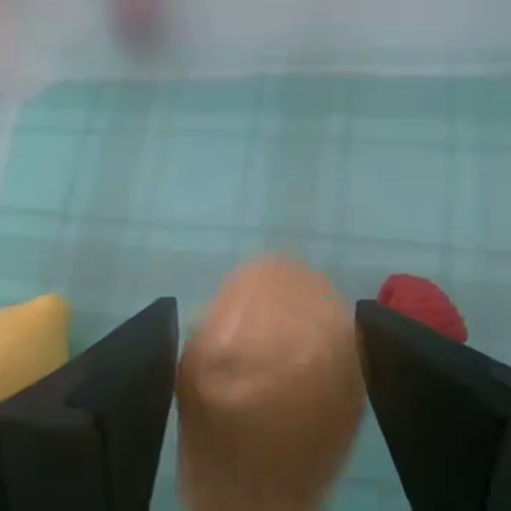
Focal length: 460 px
the small red strawberry at 409,295 left or right of hand: right
forward distance from the gripper tips along the approach axis to the small red strawberry at 409,295: 26 millimeters
